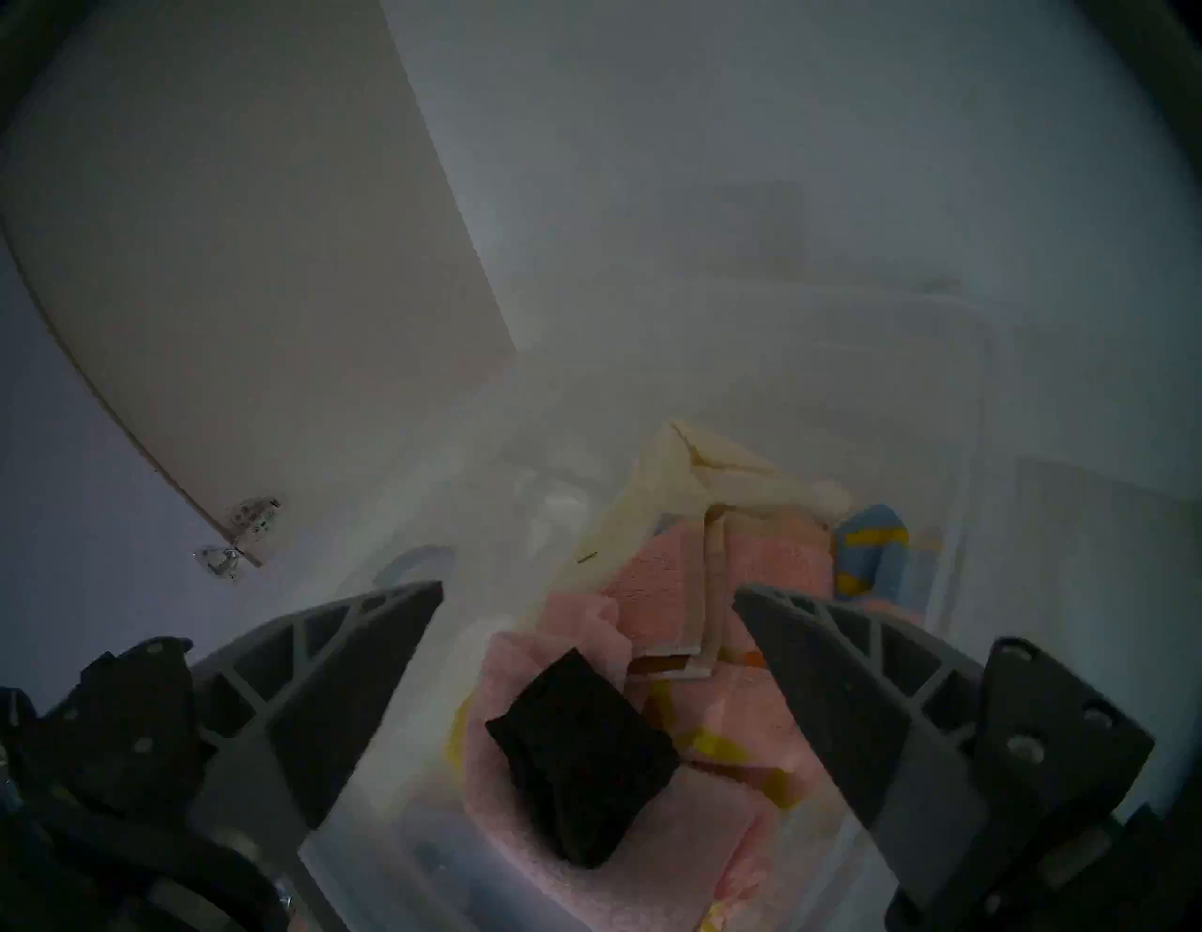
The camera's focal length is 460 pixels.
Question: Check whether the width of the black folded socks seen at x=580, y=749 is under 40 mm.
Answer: No

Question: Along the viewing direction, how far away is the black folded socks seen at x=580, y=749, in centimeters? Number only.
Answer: 22.5

